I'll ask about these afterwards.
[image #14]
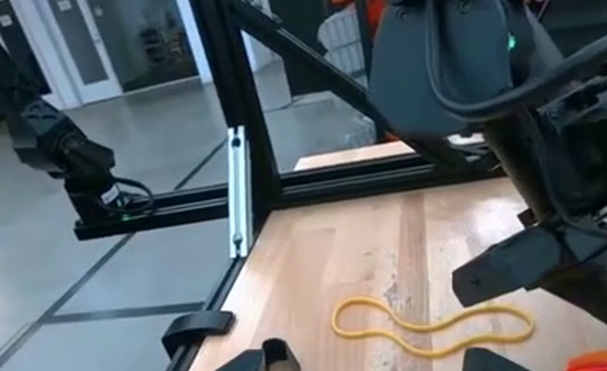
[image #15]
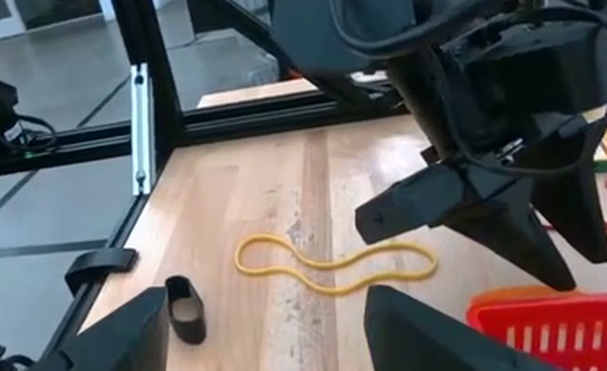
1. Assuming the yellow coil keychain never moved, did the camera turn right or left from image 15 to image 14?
left
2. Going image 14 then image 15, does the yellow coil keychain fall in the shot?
no
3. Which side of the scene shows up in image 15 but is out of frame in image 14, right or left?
right
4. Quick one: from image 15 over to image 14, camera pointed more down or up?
up
